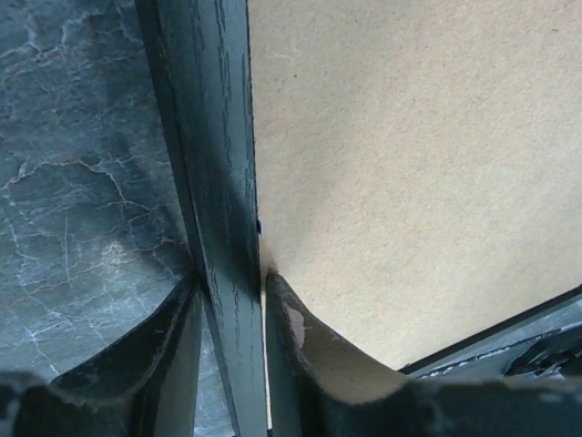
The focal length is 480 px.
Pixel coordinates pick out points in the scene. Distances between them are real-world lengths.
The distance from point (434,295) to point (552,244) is 67 millimeters.
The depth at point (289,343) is 90 millimeters.
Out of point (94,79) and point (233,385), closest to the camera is point (94,79).
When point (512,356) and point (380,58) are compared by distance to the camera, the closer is point (380,58).
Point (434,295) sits 224 millimeters from the camera.
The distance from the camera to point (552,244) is 243 millimeters.
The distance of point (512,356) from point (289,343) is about 436 millimeters.
